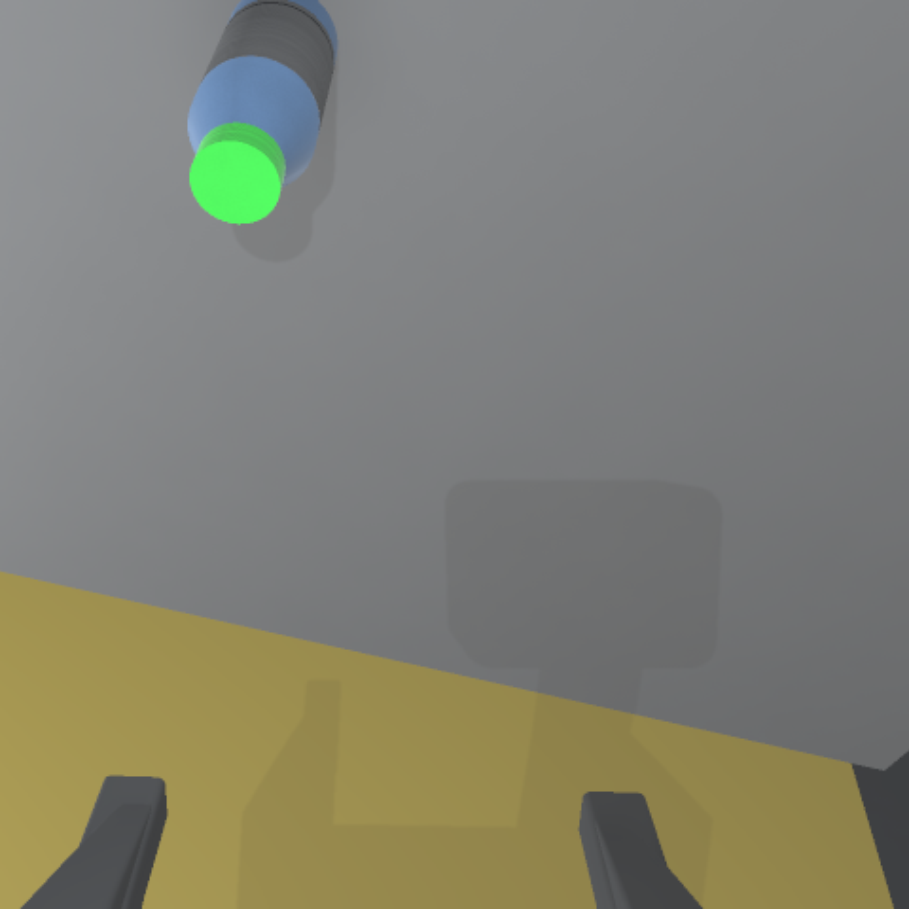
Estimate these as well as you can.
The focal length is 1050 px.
Q: Find the gripper displacement, left-right and up-down in the camera view, that aligns it with the surface at (258, 46). Roughly is fine. Use a full sentence.
A: Lining the jaws up with the surface at (258, 46) requires a translation of 5 centimetres left and 10 centimetres up.
Q: To aim straight at the bottle, how far up or down in the gripper frame should the gripper travel? Roughly is fine. Use a full sentence.
A: In tool coordinates, the vertical delta from the gripper's pointing axis to the bottle is 9 centimetres up.
Q: how far do the fingers have to go forward to get to the bottle
Roughly is fine. Use a full sentence.
A: The along-axis distance from the fingertips to the bottle works out to 23 centimetres.
Q: How far am I from the surface at (76, 91), measured at the fingertips? Roughly is fine. Use a full sentence.
A: Distance from the claw tips to the surface at (76, 91) is estimated at 38 centimetres.
Q: how do i move the hand so it points straight at the surface at (616, 177), left/right and up/down
Roughly is fine. Use a full sentence.
A: The planar move that aligns the end effector with the surface at (616, 177) is 10 centimetres right and 5 centimetres up.
Q: what's the side-to-side gap from the fingers to the bottle
Roughly is fine. Use a full sentence.
A: With respect to the gripper tips, the lateral displacement of the bottle is 4 centimetres left.
Q: How far should the end effector advance along its axis to be level with the surface at (258, 46)? Roughly is fine. Use a full sentence.
A: The fingertips would draw even with the surface at (258, 46) after a forward move of 26 centimetres.
